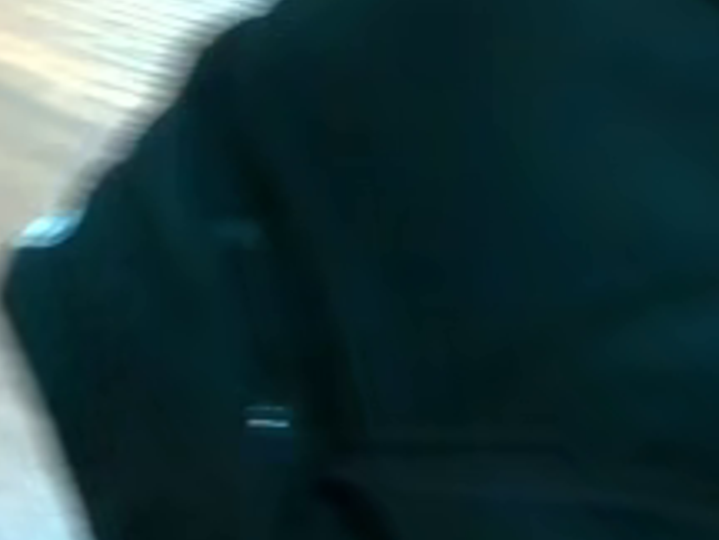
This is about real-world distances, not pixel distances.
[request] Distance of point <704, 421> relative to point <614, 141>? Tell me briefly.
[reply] Around 0.052m, point to point.
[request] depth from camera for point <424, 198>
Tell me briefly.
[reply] 0.217m.
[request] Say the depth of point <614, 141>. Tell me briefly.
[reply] 0.198m, roughly.
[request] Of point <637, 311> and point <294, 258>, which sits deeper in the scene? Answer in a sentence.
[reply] Point <294, 258> is more distant.
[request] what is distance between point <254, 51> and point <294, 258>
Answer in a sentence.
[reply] That's roughly 0.049m.
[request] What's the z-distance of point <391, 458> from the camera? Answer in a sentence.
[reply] I'd say 0.207m.
